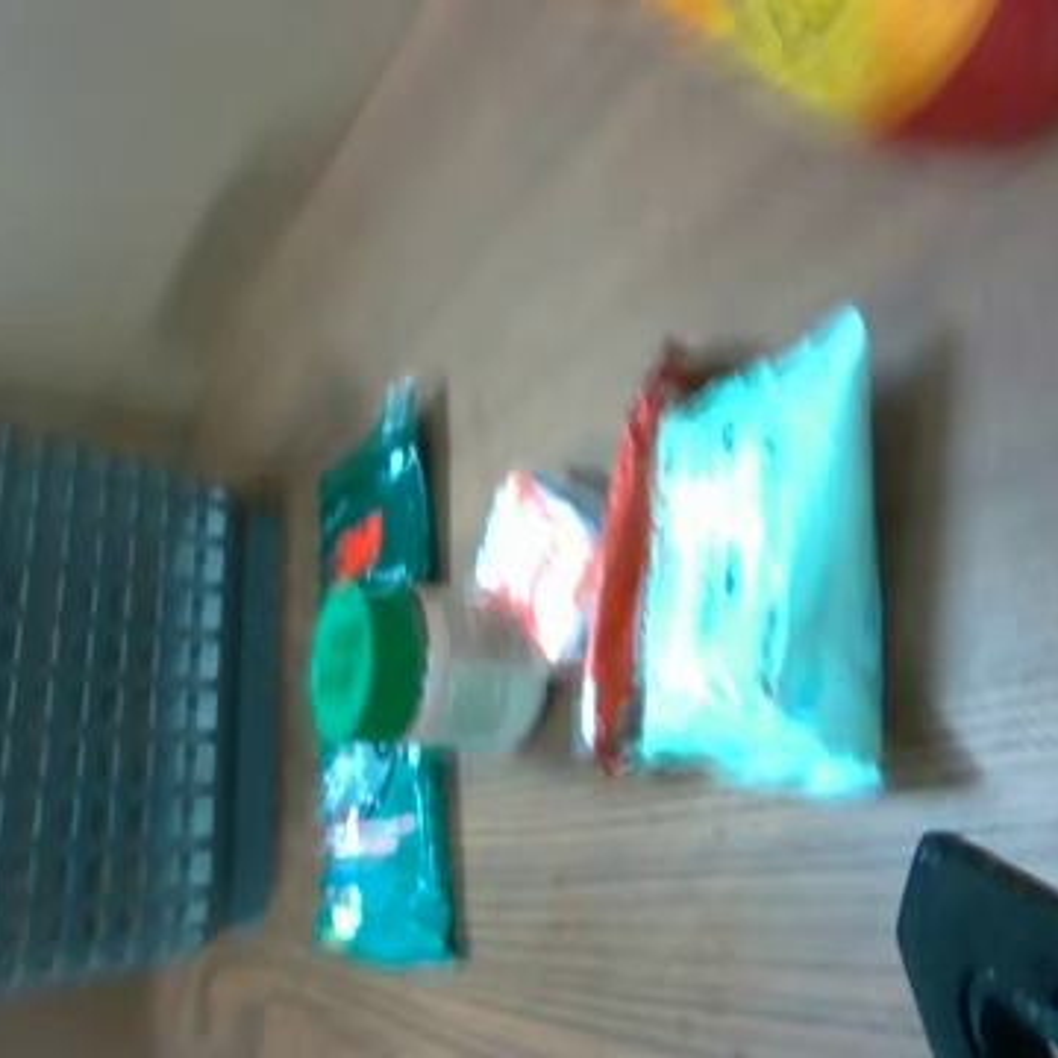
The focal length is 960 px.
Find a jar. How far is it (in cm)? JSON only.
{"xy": [430, 671], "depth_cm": 36.6}
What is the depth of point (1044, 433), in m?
0.230
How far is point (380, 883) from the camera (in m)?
0.474
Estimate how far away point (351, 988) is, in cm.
52.6
